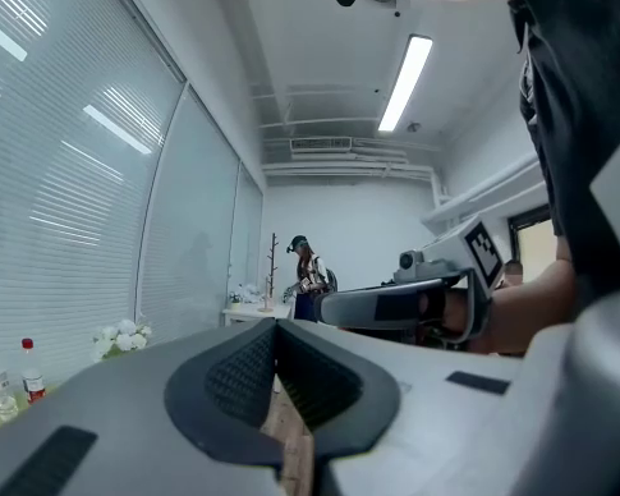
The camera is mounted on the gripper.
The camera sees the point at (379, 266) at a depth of 320.4 cm.
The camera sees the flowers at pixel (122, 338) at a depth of 29.6 cm.
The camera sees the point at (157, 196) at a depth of 81.0 cm.
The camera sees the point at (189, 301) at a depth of 117.5 cm.
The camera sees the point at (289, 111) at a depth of 235.7 cm.
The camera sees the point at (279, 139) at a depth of 285.0 cm.
